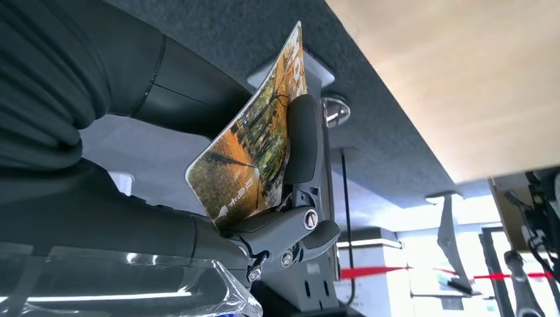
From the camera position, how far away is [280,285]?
901 millimetres

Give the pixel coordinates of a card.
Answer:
[255, 149]

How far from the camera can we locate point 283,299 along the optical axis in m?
0.860
